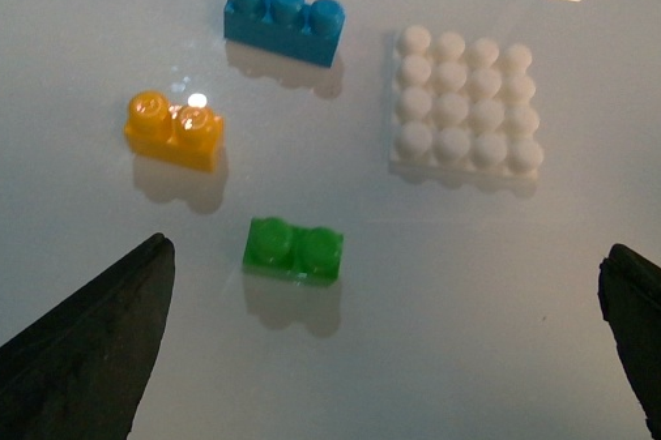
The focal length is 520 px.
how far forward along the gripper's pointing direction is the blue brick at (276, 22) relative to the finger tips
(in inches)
12.6 in more.
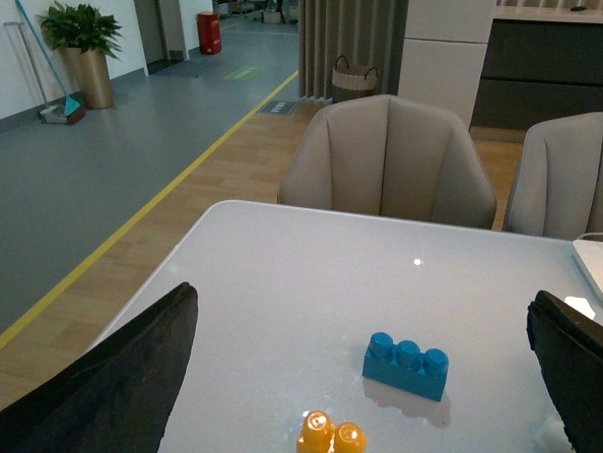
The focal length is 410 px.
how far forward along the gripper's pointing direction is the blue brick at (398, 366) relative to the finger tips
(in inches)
9.1 in more.
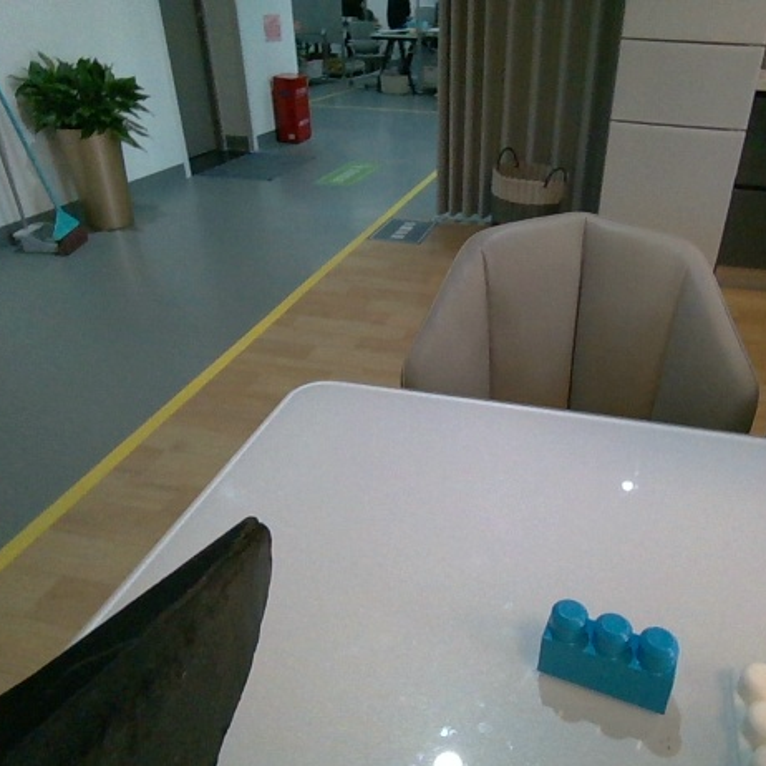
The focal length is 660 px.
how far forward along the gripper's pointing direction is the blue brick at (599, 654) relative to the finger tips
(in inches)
9.1 in more.
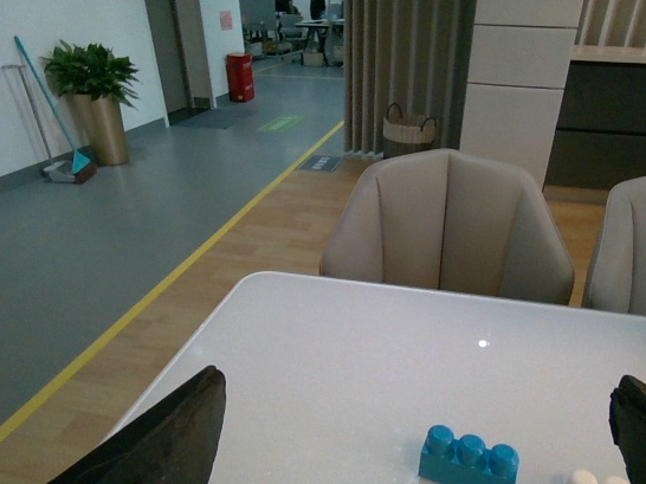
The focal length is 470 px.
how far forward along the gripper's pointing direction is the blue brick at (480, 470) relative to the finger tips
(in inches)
8.8 in more.
